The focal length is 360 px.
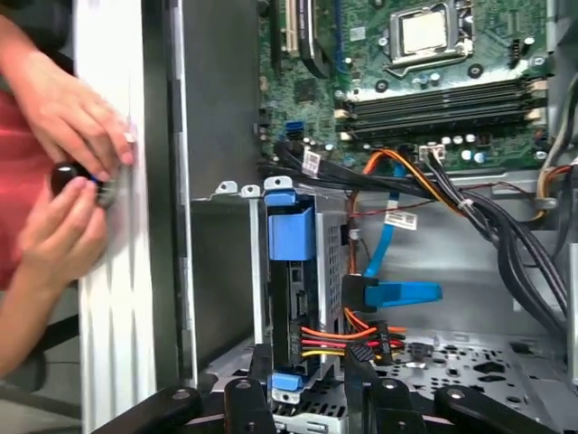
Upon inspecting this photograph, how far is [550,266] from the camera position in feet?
0.683

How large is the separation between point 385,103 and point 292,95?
0.094m

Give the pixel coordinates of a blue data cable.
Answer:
[397, 293]

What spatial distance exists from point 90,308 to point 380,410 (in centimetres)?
50.8

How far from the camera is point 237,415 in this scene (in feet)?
0.309

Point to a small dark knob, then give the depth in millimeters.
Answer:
(68,176), 431 millimeters

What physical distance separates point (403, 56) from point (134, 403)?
51.6 centimetres

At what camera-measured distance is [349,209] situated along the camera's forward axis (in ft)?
0.924

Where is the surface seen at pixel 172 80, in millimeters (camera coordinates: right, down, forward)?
(-72, -88, 221)

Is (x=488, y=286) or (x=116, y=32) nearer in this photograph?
(x=488, y=286)

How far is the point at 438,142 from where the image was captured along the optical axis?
30.3 cm

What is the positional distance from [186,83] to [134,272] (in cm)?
31.7

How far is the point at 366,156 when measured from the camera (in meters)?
0.331

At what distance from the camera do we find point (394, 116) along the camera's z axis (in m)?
0.314

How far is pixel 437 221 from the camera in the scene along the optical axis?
1.076ft

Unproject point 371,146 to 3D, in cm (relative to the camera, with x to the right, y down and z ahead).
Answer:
(7.6, -6.9, 32.5)

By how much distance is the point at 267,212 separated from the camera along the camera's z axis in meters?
0.216

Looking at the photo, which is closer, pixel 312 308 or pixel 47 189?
pixel 312 308
